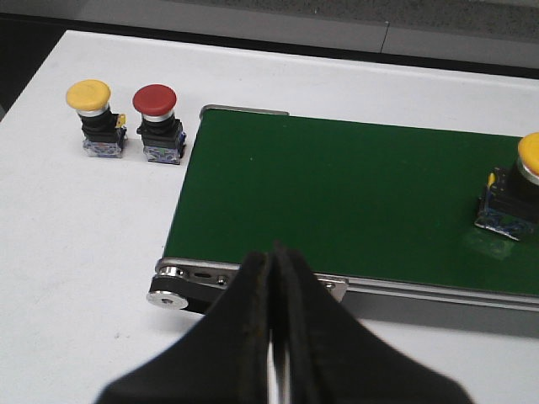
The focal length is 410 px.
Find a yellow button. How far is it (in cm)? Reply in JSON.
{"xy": [88, 94], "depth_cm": 37.0}
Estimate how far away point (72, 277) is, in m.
0.343
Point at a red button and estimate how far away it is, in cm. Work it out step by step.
Location: (154, 100)
Opposite edges: (133, 100), (176, 100)
Size in pixels = 176 − 133 = 43 px
Actual size ≈ 3.7 cm
Distance = focal length × actual size ÷ size in pixels = 410 × 3.7 ÷ 43 = 35.3 cm
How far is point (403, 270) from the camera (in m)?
0.283
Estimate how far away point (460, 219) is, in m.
0.311
